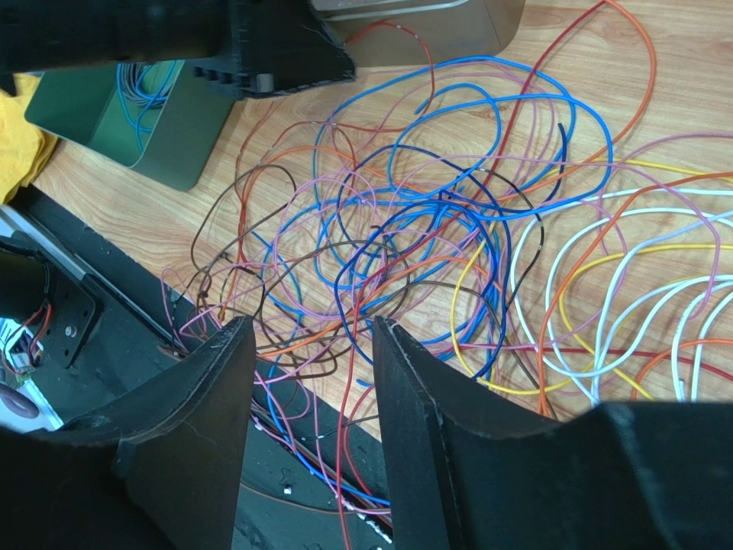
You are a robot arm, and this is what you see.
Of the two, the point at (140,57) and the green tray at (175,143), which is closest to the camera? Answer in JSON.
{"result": "point at (140,57)"}
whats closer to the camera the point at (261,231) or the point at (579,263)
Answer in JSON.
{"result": "point at (579,263)"}
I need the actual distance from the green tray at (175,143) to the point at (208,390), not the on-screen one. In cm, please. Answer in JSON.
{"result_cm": 33.2}
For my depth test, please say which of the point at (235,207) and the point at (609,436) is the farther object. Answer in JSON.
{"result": "point at (235,207)"}
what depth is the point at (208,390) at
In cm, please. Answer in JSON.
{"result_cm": 8.8}
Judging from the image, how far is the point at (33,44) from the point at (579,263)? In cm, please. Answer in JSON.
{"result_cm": 27.3}
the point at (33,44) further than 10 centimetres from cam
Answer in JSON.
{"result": true}
